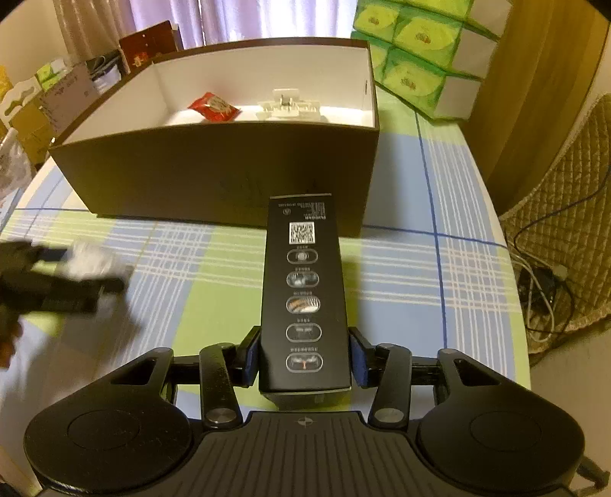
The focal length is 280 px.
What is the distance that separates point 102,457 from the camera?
0.035 metres

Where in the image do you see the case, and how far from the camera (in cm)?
[87,260], 23.3 cm

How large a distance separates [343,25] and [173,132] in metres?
1.287

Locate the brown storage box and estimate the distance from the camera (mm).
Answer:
(229,168), 207 mm

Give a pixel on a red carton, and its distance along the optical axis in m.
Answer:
(148,49), 0.340 m

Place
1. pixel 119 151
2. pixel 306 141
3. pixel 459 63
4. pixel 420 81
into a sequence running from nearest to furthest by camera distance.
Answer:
pixel 306 141
pixel 119 151
pixel 459 63
pixel 420 81

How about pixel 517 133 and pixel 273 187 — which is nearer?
pixel 273 187

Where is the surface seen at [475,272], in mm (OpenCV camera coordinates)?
(164, 7, 240)

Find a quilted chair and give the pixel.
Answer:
(565, 214)

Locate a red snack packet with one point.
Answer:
(214,107)

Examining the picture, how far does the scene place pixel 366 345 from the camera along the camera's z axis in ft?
0.344

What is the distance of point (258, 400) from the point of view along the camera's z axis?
19.0cm

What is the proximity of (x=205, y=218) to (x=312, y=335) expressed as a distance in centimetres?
20.2

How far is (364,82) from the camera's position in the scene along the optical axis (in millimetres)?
337

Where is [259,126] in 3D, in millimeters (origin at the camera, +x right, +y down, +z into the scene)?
(-29, -91, 171)

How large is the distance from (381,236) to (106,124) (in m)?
0.374

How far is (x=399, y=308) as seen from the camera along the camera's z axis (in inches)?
8.90

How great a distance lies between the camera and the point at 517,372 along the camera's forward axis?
184 millimetres

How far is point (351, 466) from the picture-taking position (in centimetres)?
4.2

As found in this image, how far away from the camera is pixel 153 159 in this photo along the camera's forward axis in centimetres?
20.4

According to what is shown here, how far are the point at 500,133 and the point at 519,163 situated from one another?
13.2 centimetres

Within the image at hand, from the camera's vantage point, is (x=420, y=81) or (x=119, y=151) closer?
(x=119, y=151)

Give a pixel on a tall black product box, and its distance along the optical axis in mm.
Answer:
(303,294), 125 mm
